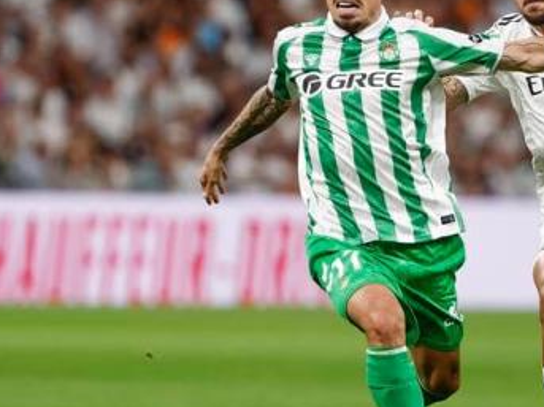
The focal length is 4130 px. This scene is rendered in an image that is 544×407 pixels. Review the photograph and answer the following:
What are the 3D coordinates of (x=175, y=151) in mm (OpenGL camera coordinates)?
(-1132, 613, -48421)

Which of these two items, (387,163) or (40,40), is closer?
(387,163)

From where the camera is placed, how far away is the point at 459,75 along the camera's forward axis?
682 inches

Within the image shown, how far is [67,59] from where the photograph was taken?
49.0m

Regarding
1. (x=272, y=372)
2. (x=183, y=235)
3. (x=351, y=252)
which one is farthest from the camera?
(x=183, y=235)

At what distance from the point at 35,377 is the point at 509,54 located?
549 inches

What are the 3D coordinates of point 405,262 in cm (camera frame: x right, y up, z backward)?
(56, -24, -1722)

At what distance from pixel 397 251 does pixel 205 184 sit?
1302mm

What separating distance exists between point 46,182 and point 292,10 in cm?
748

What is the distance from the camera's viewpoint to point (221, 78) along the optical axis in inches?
1980

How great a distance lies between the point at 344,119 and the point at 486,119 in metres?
34.6

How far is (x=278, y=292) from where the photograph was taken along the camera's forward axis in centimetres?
4638

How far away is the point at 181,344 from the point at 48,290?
8921 millimetres

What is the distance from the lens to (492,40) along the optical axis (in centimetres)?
1705

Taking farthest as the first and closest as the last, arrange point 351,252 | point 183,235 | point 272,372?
point 183,235 > point 272,372 > point 351,252

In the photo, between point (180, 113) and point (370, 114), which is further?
point (180, 113)

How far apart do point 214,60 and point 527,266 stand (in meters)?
5.57

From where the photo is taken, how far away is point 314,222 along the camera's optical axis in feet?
56.8

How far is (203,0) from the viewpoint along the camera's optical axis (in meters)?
51.6

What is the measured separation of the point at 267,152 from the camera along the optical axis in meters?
49.5

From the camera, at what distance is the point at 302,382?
30.6 metres

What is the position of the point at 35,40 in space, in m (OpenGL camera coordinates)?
(-2.78, 1.92, -48.72)

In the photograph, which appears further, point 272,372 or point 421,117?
point 272,372
